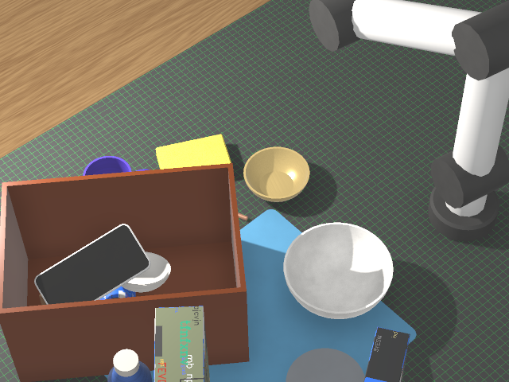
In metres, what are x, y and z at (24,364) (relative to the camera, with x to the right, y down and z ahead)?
(-0.294, 0.221, 1.538)

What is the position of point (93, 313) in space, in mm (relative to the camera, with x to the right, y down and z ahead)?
(-195, 148, 1459)

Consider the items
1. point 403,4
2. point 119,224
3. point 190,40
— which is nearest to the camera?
point 403,4

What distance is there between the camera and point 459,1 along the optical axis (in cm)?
199.9

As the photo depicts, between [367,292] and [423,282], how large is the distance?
82 millimetres

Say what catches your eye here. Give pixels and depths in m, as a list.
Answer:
- phone (95, 269): 1.557 m

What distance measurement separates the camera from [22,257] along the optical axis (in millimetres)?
1641

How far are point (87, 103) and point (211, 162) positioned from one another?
3.300 feet

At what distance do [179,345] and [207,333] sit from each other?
159 mm

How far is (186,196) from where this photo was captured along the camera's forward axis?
1612 mm

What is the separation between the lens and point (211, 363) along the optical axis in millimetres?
1582

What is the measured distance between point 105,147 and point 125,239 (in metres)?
0.290

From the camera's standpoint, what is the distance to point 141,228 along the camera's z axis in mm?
1659

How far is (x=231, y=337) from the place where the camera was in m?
1.536

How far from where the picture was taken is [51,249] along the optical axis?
66.02 inches

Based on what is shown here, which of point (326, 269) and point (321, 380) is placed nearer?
point (321, 380)

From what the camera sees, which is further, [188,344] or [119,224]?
[119,224]

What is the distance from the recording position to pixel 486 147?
156.7cm
